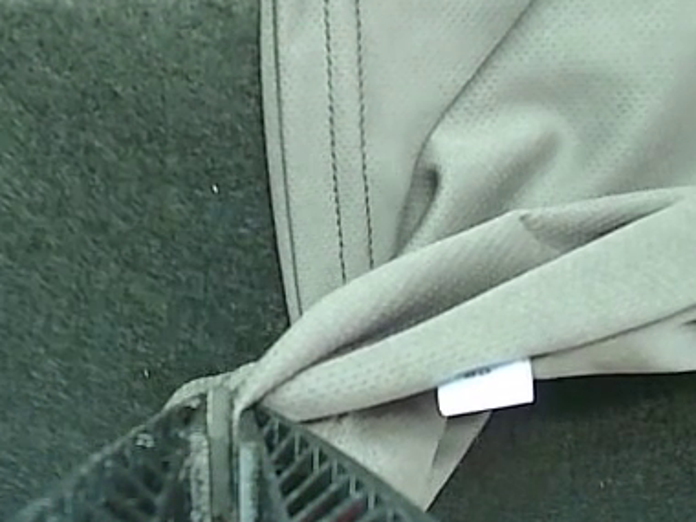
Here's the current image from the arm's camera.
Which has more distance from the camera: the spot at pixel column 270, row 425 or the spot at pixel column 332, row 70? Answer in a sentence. From the camera's viewpoint, the farther of the spot at pixel column 332, row 70 and the spot at pixel column 270, row 425 is the spot at pixel column 332, row 70.
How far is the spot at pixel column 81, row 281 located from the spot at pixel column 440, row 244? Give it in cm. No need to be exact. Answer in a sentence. The Euclidean distance from the spot at pixel column 81, row 281 to the spot at pixel column 440, row 244 measures 8 cm.
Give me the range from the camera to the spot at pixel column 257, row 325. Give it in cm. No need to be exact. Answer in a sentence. From where the picture was taken, the spot at pixel column 257, row 325 is about 19 cm away.
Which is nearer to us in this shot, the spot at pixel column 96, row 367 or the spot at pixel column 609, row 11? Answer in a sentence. In the comparison between the spot at pixel column 96, row 367 and the spot at pixel column 609, row 11, the closer to the camera is the spot at pixel column 609, row 11.
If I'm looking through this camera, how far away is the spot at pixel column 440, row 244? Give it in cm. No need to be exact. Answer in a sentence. The distance between the lens and the spot at pixel column 440, row 244 is 15 cm.
